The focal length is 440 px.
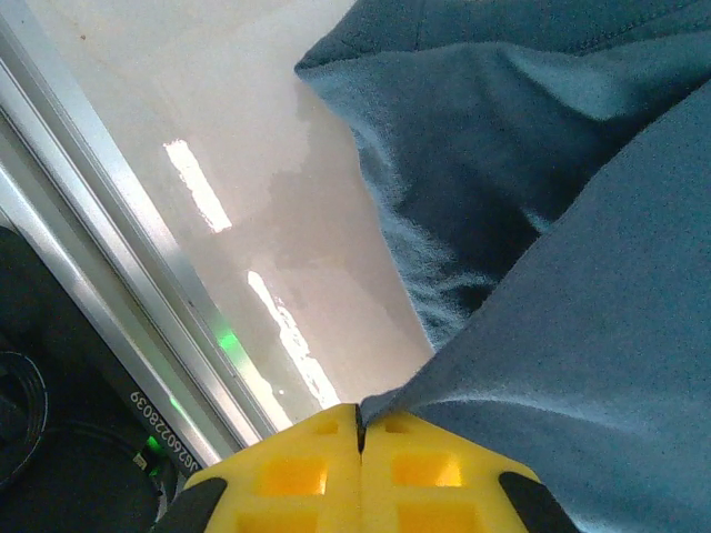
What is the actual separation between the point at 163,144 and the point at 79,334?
0.252 feet

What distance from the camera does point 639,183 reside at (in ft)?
0.37

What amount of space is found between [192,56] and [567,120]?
11.3cm

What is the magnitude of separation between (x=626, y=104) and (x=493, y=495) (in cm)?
11.5

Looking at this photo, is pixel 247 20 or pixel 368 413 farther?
pixel 247 20

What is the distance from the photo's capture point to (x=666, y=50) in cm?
11.7

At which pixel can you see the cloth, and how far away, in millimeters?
(578, 333), 122 millimeters

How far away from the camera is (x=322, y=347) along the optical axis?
16.5 centimetres

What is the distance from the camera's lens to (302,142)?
0.458ft

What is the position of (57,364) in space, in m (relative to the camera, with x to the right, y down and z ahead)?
(-0.111, 0.037, 0.161)

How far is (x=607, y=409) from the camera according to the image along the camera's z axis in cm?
13.1

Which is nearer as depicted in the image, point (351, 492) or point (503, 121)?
point (351, 492)

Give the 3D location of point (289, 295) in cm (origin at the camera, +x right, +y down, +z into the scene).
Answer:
(-2.4, 1.1, 15.8)

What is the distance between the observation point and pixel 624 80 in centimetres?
11.8

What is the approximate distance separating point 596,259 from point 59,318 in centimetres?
17.6

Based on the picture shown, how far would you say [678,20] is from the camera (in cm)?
12.0

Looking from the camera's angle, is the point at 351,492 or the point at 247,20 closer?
the point at 351,492

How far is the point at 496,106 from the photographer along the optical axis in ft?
0.41
